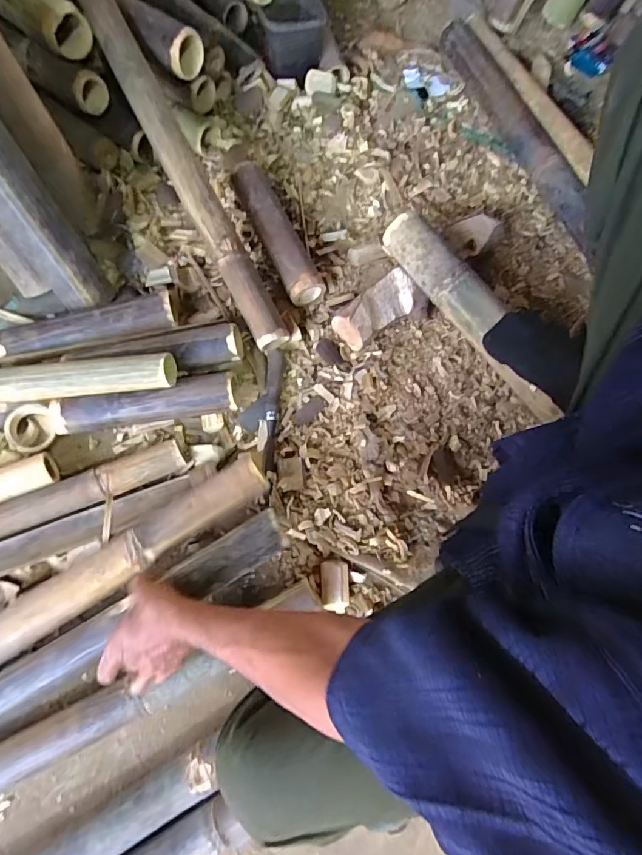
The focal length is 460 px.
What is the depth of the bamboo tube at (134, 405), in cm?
68.7
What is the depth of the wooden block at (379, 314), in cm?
74.7
